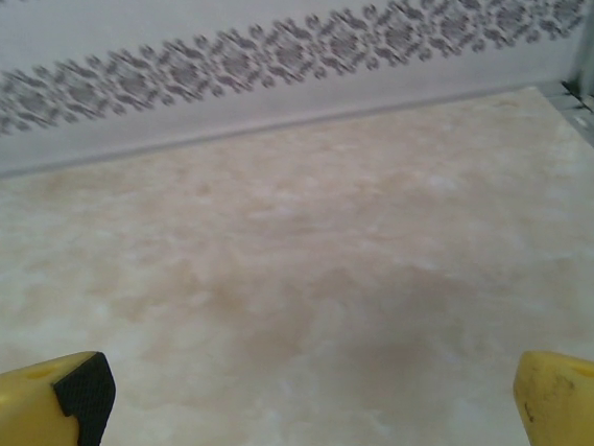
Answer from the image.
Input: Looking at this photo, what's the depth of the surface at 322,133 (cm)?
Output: approximately 44.9 cm
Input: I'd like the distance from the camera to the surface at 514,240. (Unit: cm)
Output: approximately 30.7 cm
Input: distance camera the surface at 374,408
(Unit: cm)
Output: approximately 24.3 cm
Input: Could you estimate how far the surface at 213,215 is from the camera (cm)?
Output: approximately 38.7 cm
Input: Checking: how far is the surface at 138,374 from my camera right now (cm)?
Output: approximately 28.7 cm
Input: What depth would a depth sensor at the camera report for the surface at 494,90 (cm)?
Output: approximately 47.1 cm
